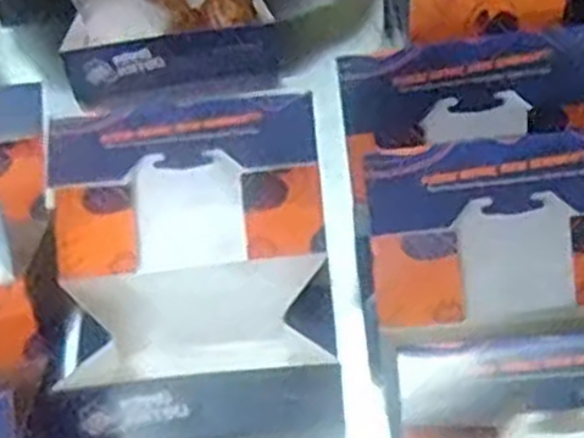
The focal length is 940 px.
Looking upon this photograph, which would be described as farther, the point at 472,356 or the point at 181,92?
the point at 181,92

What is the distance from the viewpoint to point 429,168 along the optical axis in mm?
569

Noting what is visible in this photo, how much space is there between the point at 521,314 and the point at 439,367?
0.08 meters

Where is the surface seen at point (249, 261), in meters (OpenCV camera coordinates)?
(-0.028, 0.028, 0.630)

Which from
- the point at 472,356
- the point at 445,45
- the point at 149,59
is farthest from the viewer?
the point at 149,59

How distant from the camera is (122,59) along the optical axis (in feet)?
2.64

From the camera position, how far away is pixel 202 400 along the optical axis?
59.2 cm

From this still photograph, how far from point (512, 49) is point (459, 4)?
5.5cm

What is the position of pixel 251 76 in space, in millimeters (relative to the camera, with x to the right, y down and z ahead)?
(-35, -126, 831)

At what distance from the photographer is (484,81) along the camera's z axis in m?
0.60

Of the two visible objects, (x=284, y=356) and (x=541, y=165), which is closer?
(x=541, y=165)

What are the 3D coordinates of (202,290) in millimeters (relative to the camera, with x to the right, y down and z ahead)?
(-58, 47, 630)

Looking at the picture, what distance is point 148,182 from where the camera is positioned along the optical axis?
0.63 m

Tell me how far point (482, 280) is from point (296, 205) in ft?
0.44

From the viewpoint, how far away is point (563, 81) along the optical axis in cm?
61.3

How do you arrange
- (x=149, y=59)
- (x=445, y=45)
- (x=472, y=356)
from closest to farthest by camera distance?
(x=472, y=356)
(x=445, y=45)
(x=149, y=59)

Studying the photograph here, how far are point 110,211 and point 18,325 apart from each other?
0.10m

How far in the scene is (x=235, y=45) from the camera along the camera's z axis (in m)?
0.82

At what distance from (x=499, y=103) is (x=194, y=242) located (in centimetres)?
22.1

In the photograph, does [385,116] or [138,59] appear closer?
[385,116]

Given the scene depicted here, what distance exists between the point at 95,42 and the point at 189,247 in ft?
0.90

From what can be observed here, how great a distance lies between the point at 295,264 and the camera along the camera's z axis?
0.63m

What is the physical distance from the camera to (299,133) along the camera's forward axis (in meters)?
0.62
